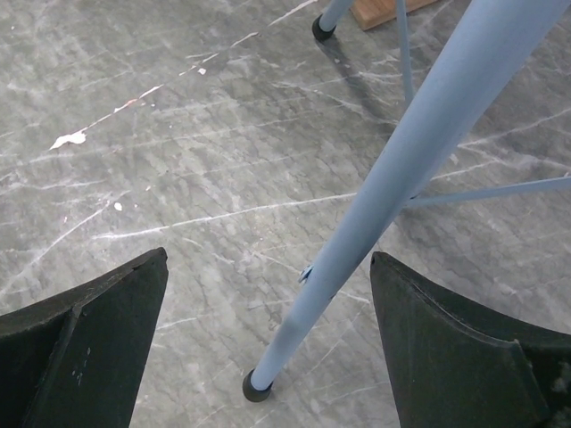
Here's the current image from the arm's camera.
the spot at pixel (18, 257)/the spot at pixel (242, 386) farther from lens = spot at pixel (18, 257)
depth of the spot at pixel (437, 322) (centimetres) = 9
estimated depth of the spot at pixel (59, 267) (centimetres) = 31
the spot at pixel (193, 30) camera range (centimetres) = 36
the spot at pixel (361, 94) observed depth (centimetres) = 33
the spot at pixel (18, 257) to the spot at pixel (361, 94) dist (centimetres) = 32
